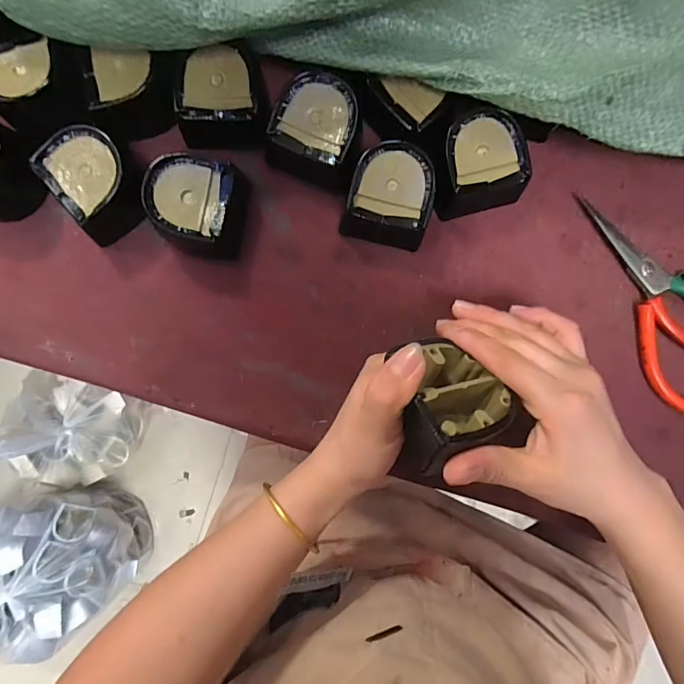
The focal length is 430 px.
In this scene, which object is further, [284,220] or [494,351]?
[284,220]

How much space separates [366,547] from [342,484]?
174 millimetres

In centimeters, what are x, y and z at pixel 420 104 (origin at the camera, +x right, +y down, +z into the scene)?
(5.5, -16.6, 30.4)

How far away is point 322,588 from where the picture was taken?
364 mm

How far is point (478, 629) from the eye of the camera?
0.357 m

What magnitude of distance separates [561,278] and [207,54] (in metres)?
0.302

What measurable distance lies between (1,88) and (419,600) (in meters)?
0.482

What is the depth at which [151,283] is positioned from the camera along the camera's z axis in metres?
0.322

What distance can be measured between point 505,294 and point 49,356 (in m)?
0.346

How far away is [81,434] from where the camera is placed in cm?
87.0

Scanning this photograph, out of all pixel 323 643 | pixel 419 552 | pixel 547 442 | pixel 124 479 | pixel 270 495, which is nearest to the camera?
pixel 547 442

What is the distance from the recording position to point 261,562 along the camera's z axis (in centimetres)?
25.7

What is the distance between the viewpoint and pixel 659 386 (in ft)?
1.078

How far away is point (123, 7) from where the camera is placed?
24.0 centimetres

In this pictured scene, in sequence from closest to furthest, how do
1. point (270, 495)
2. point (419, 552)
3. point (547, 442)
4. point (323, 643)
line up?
point (547, 442), point (270, 495), point (323, 643), point (419, 552)

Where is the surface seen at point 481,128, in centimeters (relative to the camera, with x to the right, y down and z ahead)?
(9.6, -14.7, 29.9)

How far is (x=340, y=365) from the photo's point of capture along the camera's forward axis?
33.0 cm

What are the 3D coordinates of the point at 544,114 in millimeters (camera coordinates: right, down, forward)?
(130, -146, 278)

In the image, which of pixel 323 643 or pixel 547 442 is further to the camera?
pixel 323 643

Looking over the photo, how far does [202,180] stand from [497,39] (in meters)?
0.215

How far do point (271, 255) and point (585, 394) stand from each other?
0.228 metres

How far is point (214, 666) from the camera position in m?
0.247

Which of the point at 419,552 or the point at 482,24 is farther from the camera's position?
the point at 419,552
